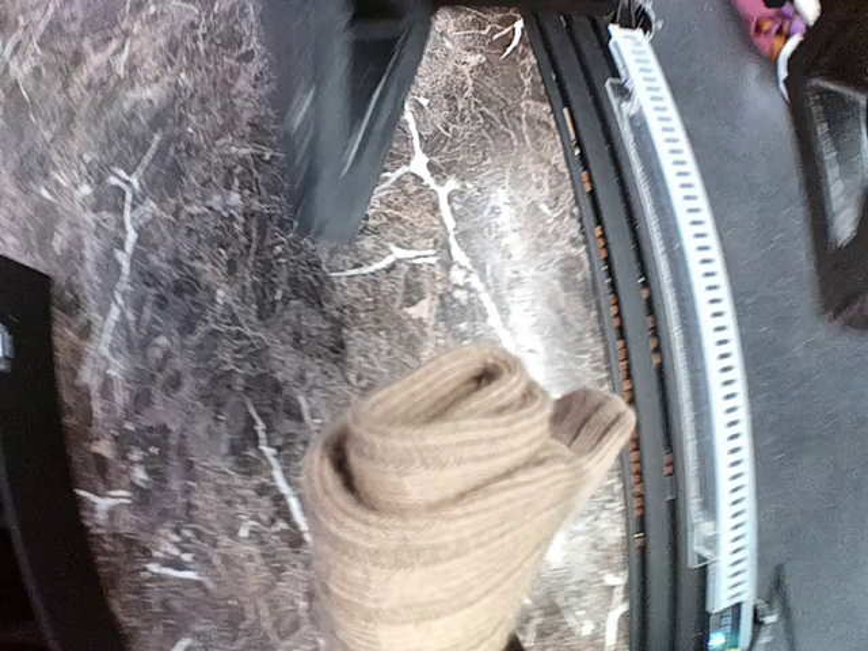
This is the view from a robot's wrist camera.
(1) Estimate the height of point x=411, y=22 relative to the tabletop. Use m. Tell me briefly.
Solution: Relative to the tabletop, the height of point x=411, y=22 is 0.205 m.
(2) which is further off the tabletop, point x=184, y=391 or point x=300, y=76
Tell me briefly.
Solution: The one that's higher is point x=300, y=76.
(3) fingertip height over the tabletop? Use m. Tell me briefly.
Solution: The fingertips are 0.195 m off the tabletop.
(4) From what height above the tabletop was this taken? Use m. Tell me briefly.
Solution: The lens's height over the tabletop is 0.294 m.
